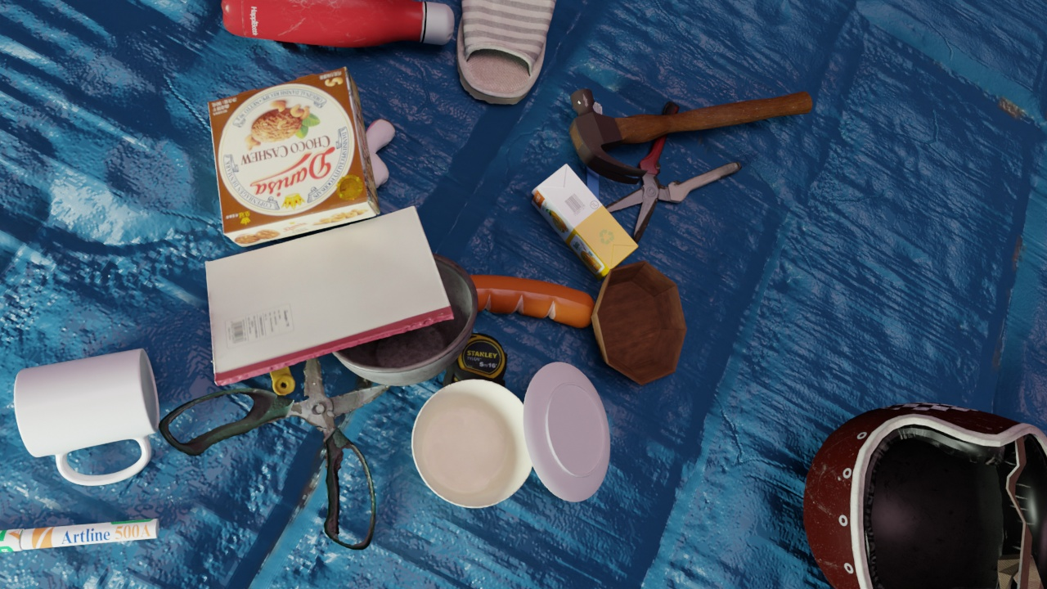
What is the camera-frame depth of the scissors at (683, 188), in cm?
88.6
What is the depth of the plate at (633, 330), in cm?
79.0
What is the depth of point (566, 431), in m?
0.721
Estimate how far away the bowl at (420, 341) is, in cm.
70.7
